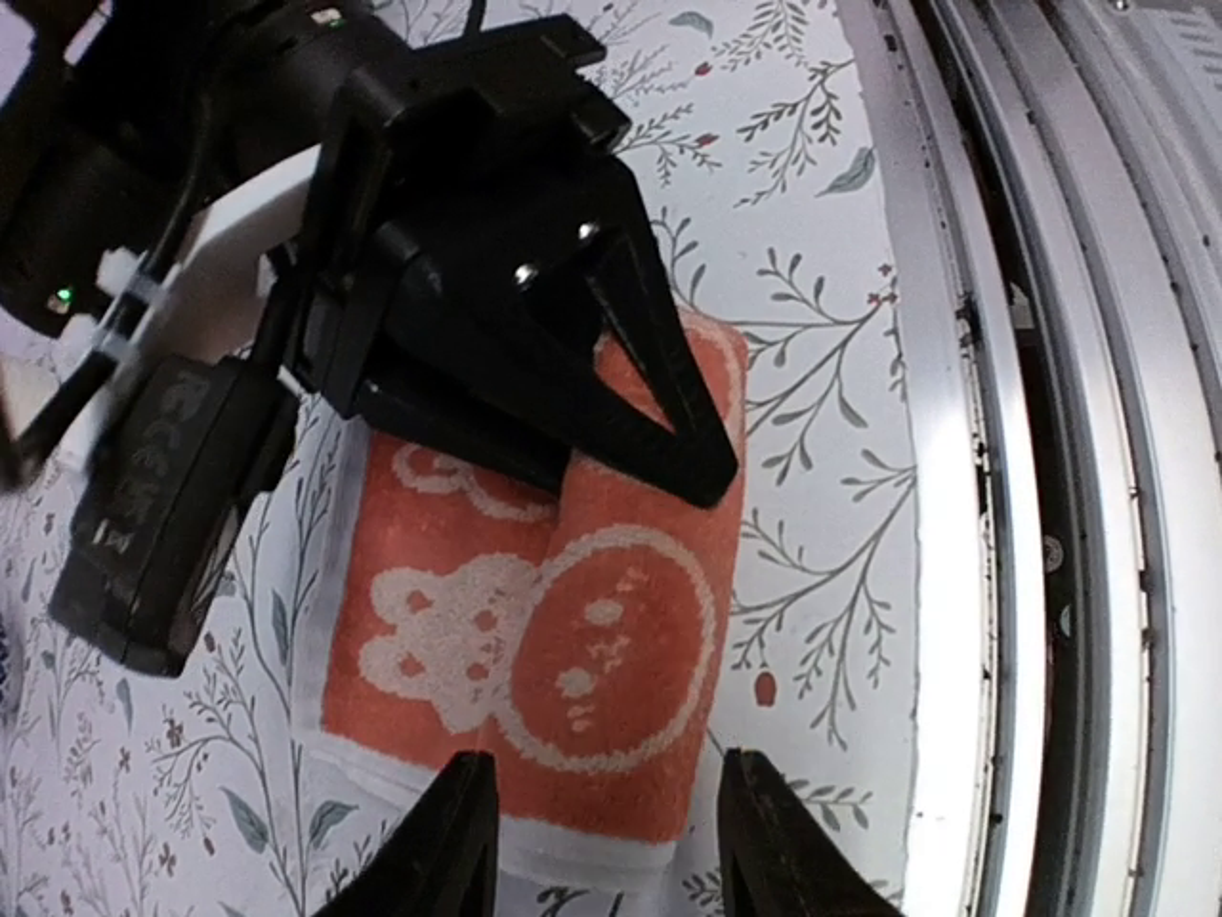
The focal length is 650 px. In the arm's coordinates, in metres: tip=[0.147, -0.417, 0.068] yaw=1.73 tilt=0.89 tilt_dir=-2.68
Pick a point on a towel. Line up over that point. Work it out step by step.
Towel: pixel (468, 660)
Where the gripper would land: (646, 767)
Offset right in the picture ≈ -0.056 m
Offset up in the picture ≈ 0.023 m
Picture right, in the arm's axes = (cos(yaw), sin(yaw)) = (cos(1.73), sin(1.73)) = (-0.159, 0.987)
Picture up, in the arm's axes = (-sin(yaw), cos(yaw)) = (-0.987, -0.159)
Move = offset right × picture right + offset up × picture up = -0.056 × (-0.159, 0.987) + 0.023 × (-0.987, -0.159) = (-0.014, -0.059) m
Target = tip + move = (0.147, -0.417) + (-0.014, -0.059) = (0.133, -0.476) m
Distance to move = √((-0.014)² + (-0.059)²) = 0.061 m
Already lined up (within 0.02 m)? 0.061 ≥ 0.02, so no
